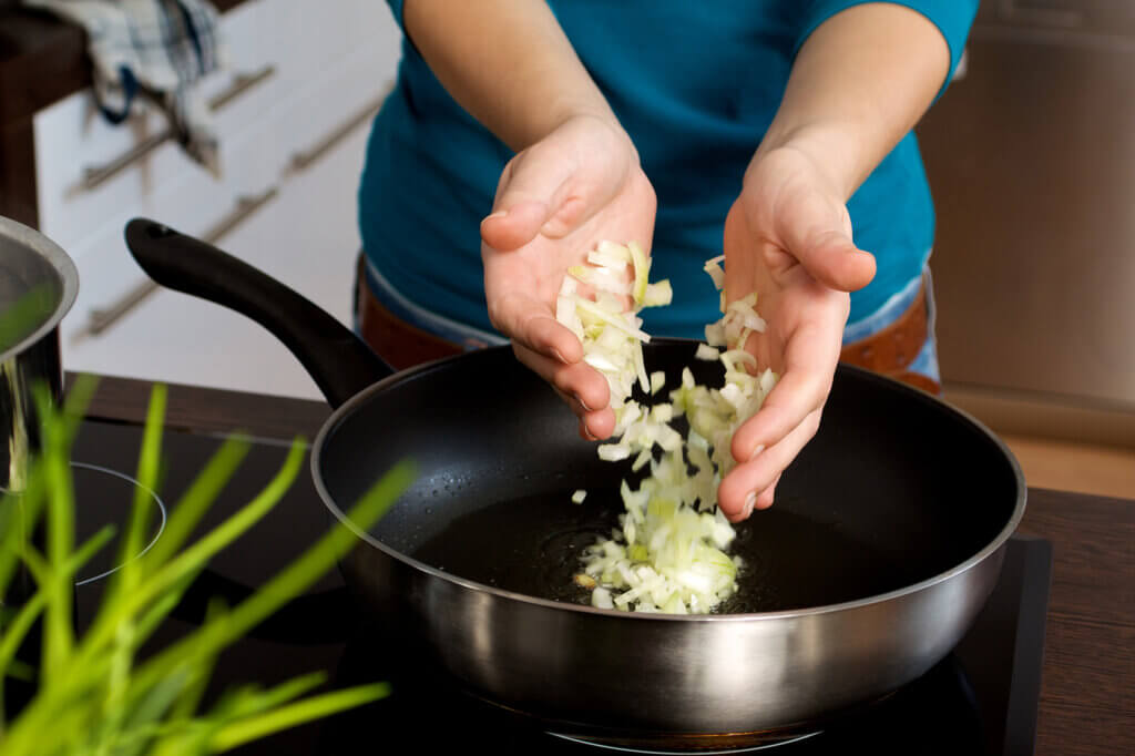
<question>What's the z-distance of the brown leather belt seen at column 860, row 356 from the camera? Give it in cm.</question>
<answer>around 100.9 centimetres</answer>
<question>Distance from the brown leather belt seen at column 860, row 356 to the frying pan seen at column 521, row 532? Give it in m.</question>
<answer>around 0.291 metres</answer>
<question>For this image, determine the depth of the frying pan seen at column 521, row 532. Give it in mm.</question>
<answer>around 786 millimetres</answer>
